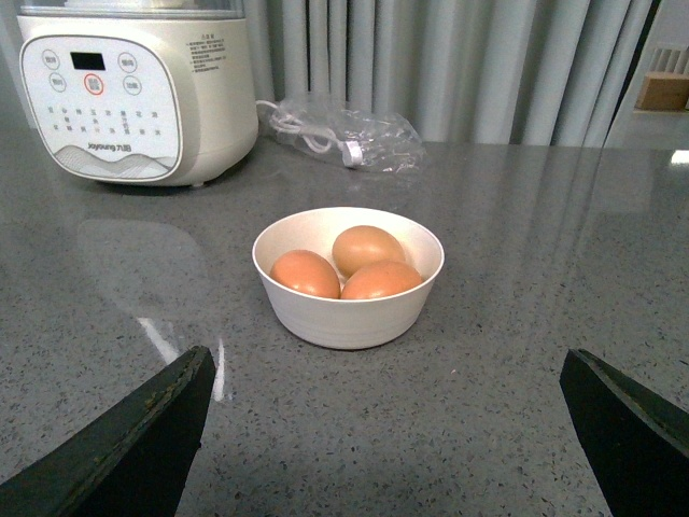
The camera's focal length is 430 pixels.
**Estimate the distance from the camera to the round white bowl at (x=348, y=307).**
22.2 cm

**Estimate the distance from the camera to point (x=427, y=387).**
23.2 cm

**Estimate the distance from the camera to point (x=592, y=245).**
38.2 cm

**Estimate the distance from the camera to point (x=468, y=154).**
62.0 cm

**Estimate the distance from the camera to point (x=656, y=265).**
35.2 cm

